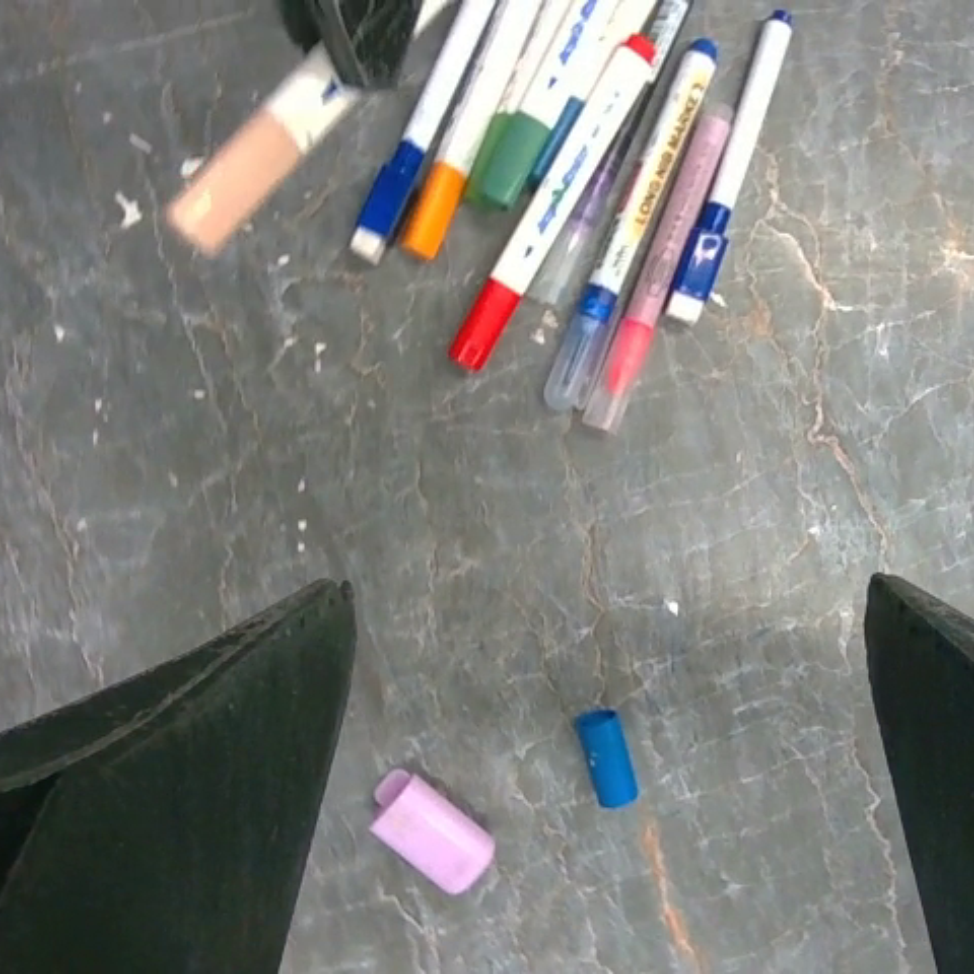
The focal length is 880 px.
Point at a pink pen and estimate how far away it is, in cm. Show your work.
Pixel: (607, 400)
Edges: (598, 427), (723, 107)
Size in pixels = √((723 - 598)² + (427 - 107)²) = 344 px
True size ≈ 11.7 cm
Distance from the camera = focal length · true size / size in pixels = 880 · 11.7 / 344 = 29.9 cm
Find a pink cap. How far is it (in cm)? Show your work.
Pixel: (423, 826)
Edges: (406, 859), (451, 803)
Size in pixels = √((451 - 406)² + (859 - 803)²) = 72 px
True size ≈ 2.3 cm
Distance from the camera = focal length · true size / size in pixels = 880 · 2.3 / 72 = 28.1 cm
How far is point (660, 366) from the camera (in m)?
0.310
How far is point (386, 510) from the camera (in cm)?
30.2
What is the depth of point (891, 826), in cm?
32.9
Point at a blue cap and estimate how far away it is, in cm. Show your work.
Pixel: (595, 725)
Edges: (593, 710), (622, 805)
Size in pixels = √((622 - 593)² + (805 - 710)²) = 99 px
True size ≈ 3.4 cm
Distance from the camera = focal length · true size / size in pixels = 880 · 3.4 / 99 = 30.2 cm
